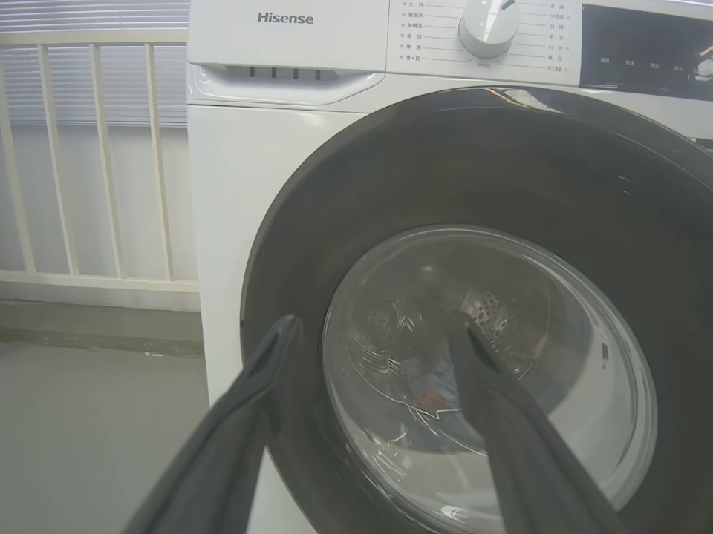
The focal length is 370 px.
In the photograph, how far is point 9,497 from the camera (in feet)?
2.22

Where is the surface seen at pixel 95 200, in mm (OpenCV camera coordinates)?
(-747, -190, 1070)

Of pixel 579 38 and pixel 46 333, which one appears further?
pixel 46 333

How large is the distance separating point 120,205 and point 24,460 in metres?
0.65

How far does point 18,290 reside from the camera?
1228mm

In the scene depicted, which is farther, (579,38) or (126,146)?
(126,146)

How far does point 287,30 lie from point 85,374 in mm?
1095

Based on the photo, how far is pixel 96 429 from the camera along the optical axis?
844 millimetres

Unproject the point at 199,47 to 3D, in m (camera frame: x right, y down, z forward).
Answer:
(-0.146, -0.204, 0.337)

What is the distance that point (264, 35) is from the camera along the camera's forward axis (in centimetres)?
33.1

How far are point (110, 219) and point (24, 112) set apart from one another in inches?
14.20

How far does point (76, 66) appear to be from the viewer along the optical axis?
37.55 inches

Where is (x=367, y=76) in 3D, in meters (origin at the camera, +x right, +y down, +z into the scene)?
(0.010, -0.177, 0.330)

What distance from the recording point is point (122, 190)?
105.3 cm

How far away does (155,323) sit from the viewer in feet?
3.81

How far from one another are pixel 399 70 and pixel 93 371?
3.755ft

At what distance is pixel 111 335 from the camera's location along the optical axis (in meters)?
1.11

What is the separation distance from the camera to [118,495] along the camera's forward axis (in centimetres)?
69.4

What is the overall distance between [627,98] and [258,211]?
36.7cm

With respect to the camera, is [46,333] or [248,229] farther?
[46,333]

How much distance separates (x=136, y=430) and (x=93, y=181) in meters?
0.69
